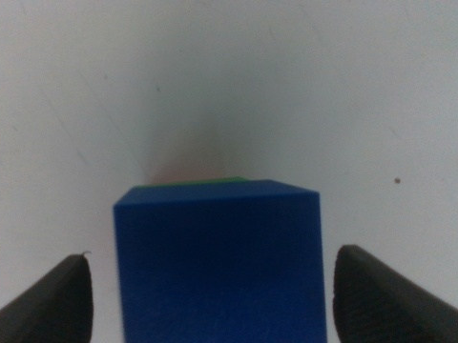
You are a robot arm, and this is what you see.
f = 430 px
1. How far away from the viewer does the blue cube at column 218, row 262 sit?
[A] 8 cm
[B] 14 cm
B
